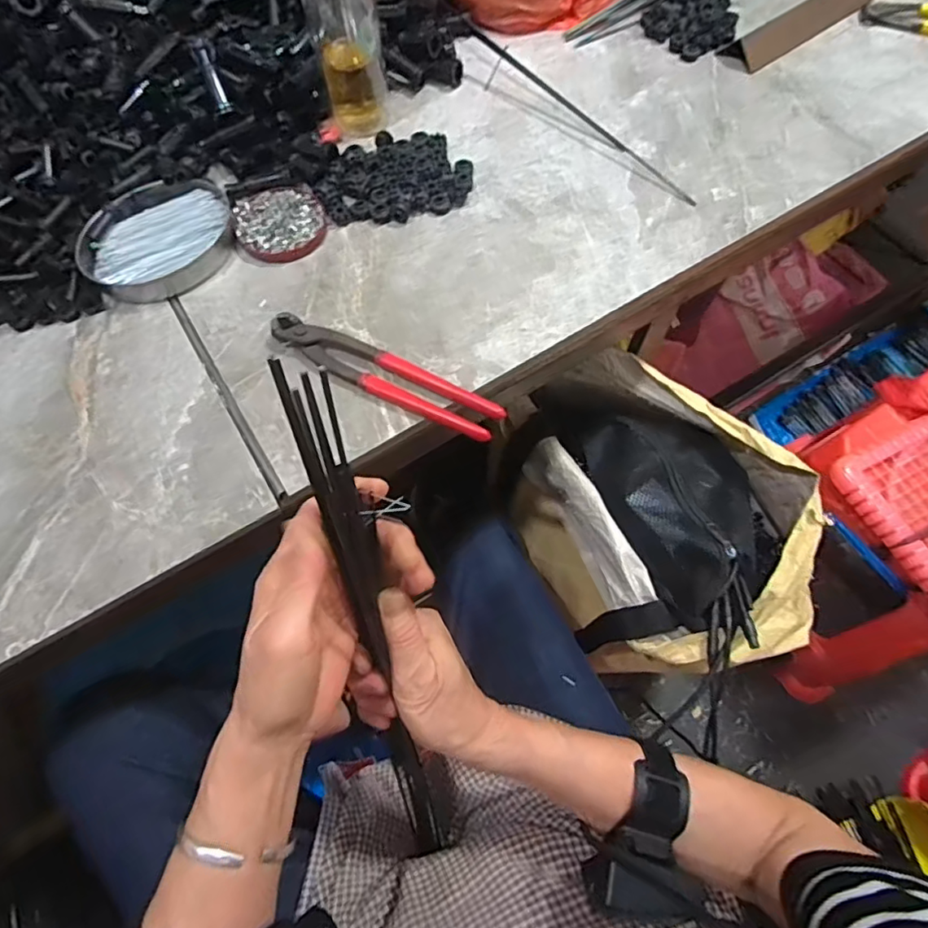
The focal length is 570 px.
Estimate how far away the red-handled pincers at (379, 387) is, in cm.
45.4
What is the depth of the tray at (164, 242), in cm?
51.2
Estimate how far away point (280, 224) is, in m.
0.523
